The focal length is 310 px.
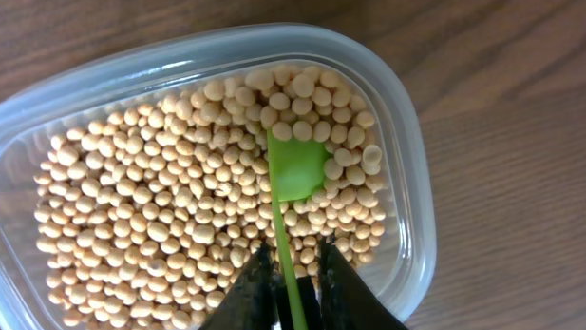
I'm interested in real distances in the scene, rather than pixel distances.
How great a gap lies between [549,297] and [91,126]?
0.878 ft

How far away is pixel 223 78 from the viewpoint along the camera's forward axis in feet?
0.338

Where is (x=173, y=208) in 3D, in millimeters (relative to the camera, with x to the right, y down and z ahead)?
(-48, 18, 122)

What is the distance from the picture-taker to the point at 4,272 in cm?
11.1

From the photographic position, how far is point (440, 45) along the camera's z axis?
154 mm

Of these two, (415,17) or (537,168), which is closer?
(415,17)

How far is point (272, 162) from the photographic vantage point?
113 millimetres

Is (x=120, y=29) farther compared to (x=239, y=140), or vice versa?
(x=120, y=29)

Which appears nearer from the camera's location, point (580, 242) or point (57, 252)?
point (57, 252)

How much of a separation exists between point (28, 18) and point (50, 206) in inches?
4.02

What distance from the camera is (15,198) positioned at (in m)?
0.113

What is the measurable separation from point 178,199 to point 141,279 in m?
0.037

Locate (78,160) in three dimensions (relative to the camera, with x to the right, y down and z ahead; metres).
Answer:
(-0.085, -0.002, 0.119)

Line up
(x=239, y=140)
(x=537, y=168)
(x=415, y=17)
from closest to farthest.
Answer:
(x=239, y=140) → (x=415, y=17) → (x=537, y=168)

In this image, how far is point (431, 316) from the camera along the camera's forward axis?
19.8cm

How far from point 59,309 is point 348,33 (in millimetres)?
176

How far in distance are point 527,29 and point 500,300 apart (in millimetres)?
159

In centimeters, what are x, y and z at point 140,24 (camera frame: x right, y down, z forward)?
(-7.7, -7.0, 15.1)

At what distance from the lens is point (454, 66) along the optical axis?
6.18 inches

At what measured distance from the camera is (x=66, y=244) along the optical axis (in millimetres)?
119

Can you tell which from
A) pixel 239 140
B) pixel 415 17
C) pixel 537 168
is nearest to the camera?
pixel 239 140

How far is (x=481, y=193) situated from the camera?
0.176m
